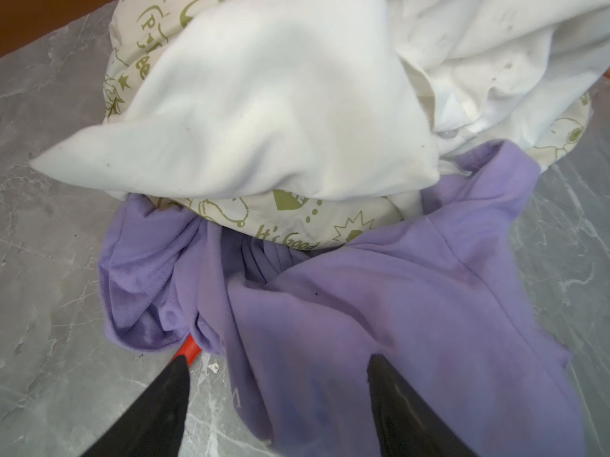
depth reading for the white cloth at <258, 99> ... 10.1 cm
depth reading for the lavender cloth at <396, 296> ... 13.5 cm
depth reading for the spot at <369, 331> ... 12.8 cm
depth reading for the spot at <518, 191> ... 14.3 cm
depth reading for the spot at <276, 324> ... 12.5 cm
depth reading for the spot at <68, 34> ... 27.2 cm
